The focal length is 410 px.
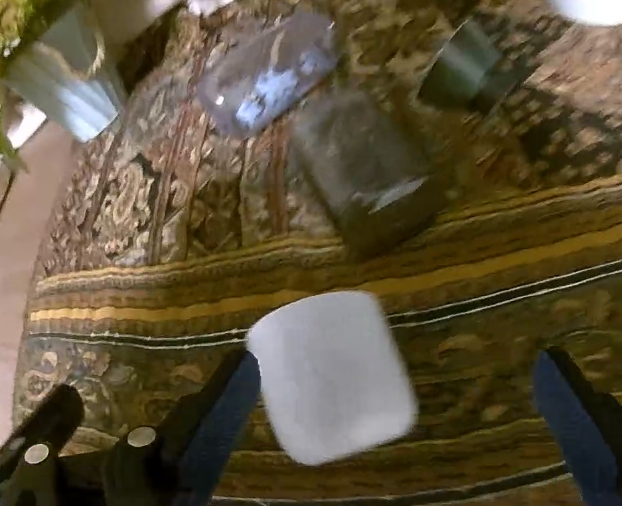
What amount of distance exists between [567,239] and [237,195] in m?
0.237

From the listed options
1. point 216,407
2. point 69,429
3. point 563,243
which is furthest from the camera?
point 563,243

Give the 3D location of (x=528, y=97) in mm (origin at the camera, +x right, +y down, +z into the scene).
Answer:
(164, -122, 268)

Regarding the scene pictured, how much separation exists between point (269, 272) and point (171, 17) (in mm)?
451

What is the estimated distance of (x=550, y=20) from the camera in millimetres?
304

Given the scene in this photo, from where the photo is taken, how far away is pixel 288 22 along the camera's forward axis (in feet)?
1.035

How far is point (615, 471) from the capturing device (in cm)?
5.3

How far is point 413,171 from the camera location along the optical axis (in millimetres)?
208

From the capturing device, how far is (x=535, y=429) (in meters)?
0.167

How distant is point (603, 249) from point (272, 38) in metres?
0.297

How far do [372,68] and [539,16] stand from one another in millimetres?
183

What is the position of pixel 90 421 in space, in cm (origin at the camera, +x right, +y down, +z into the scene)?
(-17.6, 12.6, 26.4)

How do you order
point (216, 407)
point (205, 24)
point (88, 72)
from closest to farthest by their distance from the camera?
1. point (216, 407)
2. point (88, 72)
3. point (205, 24)

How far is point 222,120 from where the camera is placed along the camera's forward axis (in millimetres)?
309

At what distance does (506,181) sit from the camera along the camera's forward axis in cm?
24.0

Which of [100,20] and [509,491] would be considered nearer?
[509,491]

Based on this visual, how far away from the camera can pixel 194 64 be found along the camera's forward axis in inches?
18.38

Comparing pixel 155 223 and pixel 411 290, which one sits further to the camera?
pixel 155 223

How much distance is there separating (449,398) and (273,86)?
255mm

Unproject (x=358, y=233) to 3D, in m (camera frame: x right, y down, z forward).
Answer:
(0.026, -0.011, 0.223)

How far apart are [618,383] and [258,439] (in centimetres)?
19.9

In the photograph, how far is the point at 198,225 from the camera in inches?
12.35
